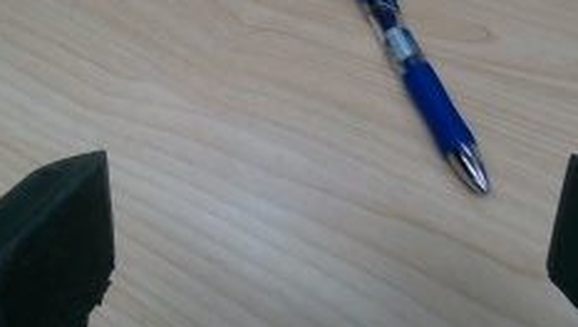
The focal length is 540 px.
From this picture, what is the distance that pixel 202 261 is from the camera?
0.541 feet

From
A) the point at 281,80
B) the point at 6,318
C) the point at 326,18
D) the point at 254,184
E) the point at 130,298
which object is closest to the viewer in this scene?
the point at 6,318

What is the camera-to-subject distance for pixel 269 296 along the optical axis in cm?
15.8

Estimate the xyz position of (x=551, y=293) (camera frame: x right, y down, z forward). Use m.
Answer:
(0.075, 0.037, 0.156)

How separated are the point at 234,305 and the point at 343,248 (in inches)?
1.46

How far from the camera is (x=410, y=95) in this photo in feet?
0.65

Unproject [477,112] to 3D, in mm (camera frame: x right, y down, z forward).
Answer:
(68, -19, 197)

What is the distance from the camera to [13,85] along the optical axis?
0.694ft

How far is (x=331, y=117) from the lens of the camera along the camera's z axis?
0.648 feet

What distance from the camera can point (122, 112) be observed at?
20.1 centimetres

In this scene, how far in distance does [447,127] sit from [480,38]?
60 mm

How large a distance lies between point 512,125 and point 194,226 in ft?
0.38

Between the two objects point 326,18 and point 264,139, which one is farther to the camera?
point 326,18

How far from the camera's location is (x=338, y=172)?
0.18m

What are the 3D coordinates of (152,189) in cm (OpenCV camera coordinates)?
(-4.6, 0.9, 18.1)

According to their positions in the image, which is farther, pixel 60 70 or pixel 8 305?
pixel 60 70

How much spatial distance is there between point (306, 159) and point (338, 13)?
79 mm

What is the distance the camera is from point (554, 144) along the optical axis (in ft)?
0.61

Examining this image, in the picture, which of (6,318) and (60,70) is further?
(60,70)

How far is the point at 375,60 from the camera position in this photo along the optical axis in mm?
214

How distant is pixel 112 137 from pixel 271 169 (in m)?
0.06

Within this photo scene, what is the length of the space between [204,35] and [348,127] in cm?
7.7

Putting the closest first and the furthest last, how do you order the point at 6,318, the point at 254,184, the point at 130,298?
the point at 6,318 → the point at 130,298 → the point at 254,184
